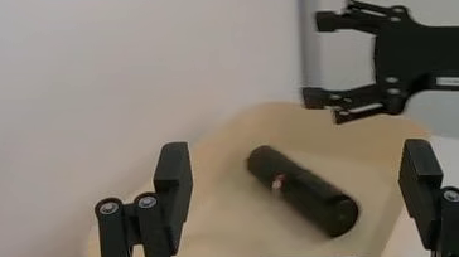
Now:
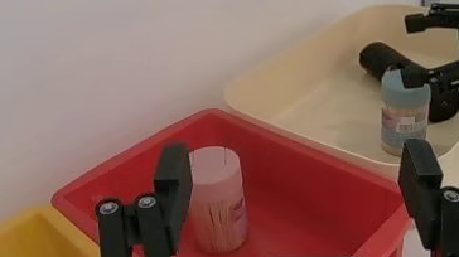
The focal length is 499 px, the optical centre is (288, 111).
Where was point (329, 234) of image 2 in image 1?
out of view
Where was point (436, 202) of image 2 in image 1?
on the gripper
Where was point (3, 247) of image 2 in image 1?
out of view
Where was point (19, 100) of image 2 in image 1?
out of view
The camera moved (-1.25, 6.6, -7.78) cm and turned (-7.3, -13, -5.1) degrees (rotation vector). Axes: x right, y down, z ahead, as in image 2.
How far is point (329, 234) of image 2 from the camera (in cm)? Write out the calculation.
Match in image 1: out of view, so can't triangulate
Estimated depth ≈ 44.8 cm
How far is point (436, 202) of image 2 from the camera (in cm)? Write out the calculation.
Match in image 1: it moves with the camera, so can't triangulate
Estimated depth ≈ 15.8 cm
